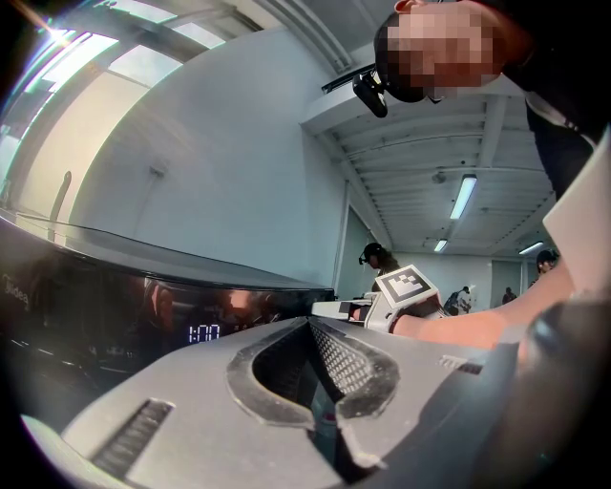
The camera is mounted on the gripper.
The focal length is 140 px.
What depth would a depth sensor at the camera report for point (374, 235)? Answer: About 4.21 m.
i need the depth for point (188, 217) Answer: Its depth is about 0.67 m.
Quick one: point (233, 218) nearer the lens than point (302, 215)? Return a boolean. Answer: true
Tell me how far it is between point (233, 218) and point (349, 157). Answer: Best guess: 1.99 m.
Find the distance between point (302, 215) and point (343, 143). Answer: Somewhere around 1.34 m.
